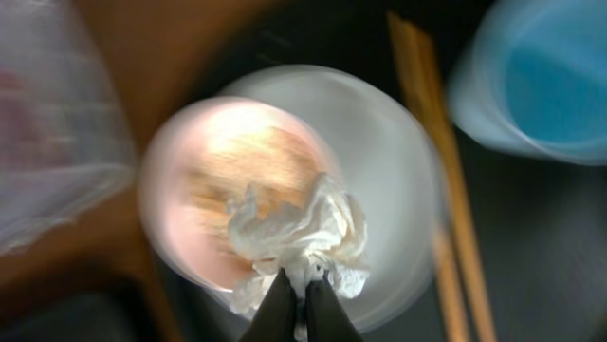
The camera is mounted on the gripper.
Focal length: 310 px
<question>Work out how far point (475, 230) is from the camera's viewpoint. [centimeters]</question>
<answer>22.0 cm</answer>
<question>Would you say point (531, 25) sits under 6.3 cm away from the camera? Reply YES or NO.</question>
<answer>NO</answer>
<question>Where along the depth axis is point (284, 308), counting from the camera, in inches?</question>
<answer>2.6 in</answer>
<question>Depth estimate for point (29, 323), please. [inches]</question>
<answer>10.9 in</answer>
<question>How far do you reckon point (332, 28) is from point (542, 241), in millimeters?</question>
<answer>216 mm</answer>
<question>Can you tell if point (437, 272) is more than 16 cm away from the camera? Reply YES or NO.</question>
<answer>YES</answer>
